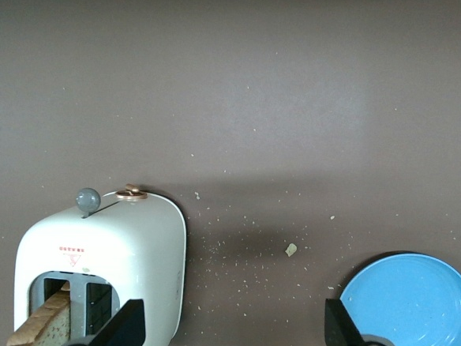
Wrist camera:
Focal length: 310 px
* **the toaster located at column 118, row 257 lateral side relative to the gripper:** Left
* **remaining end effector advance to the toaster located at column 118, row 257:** 12.0 centimeters
